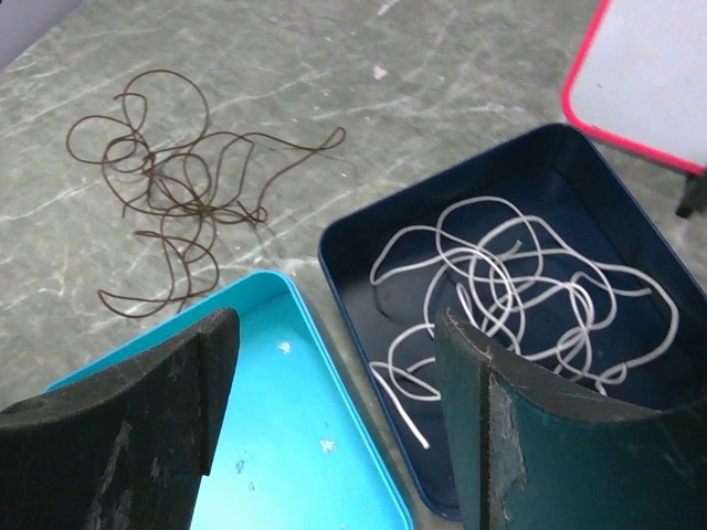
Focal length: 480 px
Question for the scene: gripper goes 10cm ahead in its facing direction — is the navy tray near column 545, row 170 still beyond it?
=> yep
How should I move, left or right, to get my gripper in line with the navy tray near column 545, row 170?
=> right
